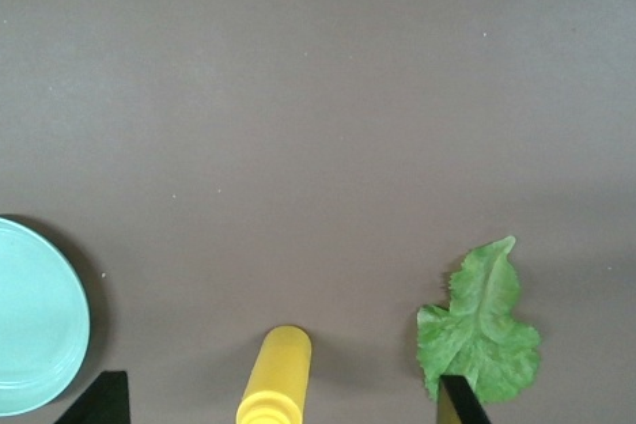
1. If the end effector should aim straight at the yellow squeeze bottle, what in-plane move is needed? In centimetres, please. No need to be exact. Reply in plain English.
The gripper is lined up with the yellow squeeze bottle once it moves 2 cm to the left and 12 cm down.
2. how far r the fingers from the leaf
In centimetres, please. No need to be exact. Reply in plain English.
Measured from the fingertips, the leaf is 36 cm away.
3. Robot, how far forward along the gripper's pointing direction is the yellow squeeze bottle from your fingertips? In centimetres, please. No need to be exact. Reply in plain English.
Counting only the direction the gripper points, the yellow squeeze bottle is ahead of the jaw tips by 19 cm.
